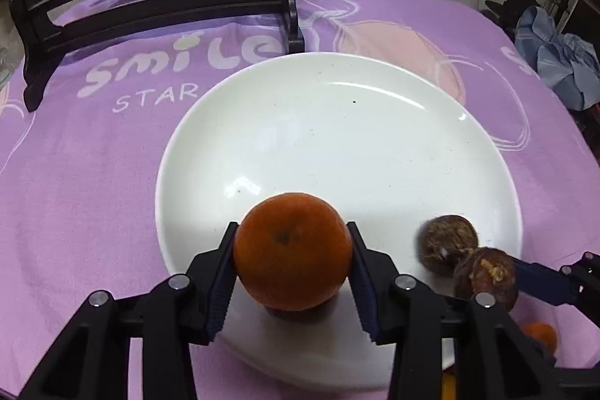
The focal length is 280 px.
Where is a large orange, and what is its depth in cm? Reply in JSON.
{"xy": [293, 246], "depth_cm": 8.8}
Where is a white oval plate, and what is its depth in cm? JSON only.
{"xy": [356, 132], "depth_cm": 22.3}
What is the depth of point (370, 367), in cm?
10.7
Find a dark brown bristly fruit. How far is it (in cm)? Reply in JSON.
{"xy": [448, 238], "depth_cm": 14.6}
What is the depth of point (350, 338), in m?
0.130
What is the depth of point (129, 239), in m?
0.160
